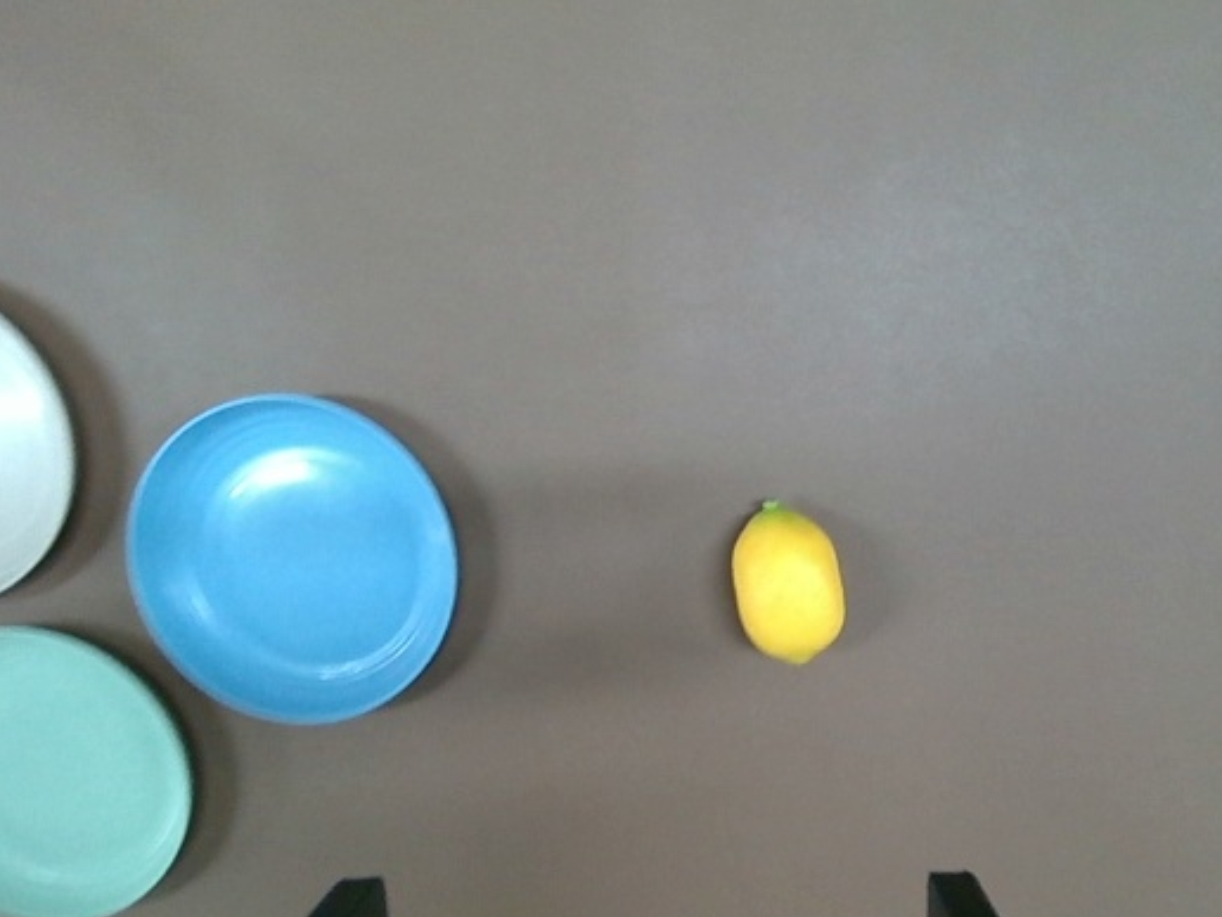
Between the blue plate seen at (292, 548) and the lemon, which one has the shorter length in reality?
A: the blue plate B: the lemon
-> B
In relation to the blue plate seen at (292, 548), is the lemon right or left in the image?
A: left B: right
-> B
